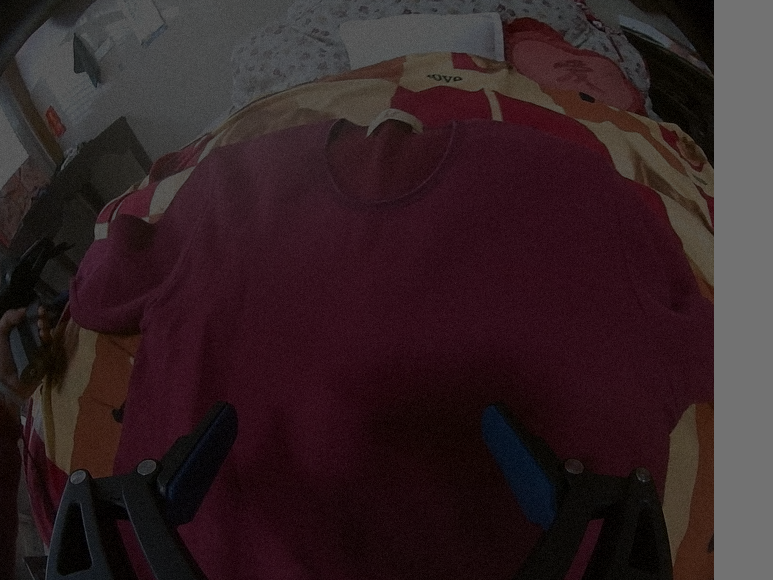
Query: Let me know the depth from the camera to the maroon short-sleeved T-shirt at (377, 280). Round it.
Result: 15 cm.
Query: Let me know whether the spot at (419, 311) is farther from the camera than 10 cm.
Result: Yes.
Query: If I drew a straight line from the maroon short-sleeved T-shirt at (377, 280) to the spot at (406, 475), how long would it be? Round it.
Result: 10 cm.
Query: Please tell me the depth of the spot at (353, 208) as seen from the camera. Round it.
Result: 18 cm.
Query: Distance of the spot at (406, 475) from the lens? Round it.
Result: 10 cm.
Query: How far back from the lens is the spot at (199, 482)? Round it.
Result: 7 cm.
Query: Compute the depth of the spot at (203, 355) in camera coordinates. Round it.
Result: 16 cm.
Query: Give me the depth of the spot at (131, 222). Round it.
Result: 22 cm.
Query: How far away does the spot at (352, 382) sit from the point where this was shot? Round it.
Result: 13 cm.
